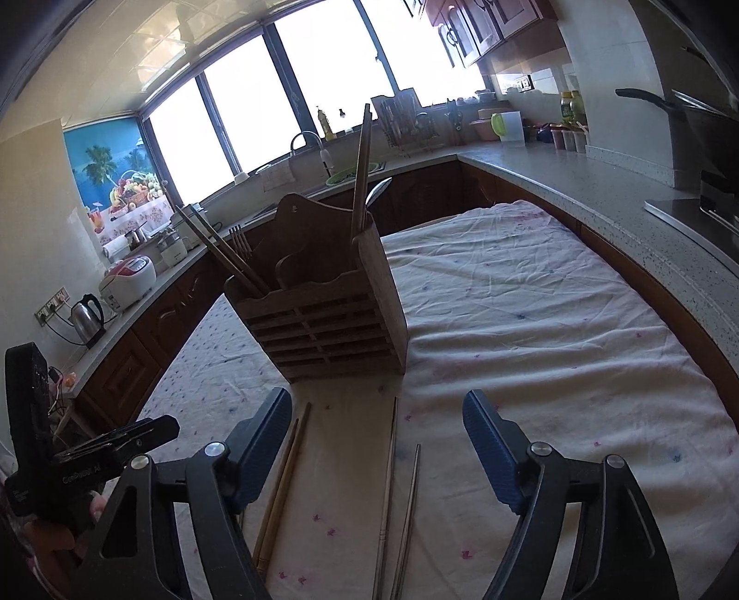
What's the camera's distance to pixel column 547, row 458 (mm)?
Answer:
Estimated at 65mm.
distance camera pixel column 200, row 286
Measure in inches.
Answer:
Estimated at 51.9in.
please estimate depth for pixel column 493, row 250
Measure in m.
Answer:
Its depth is about 0.398m.
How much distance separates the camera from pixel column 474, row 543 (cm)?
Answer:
I'd say 12.8cm.
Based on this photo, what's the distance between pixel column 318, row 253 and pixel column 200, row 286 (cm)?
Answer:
About 137.7cm, straight-line.
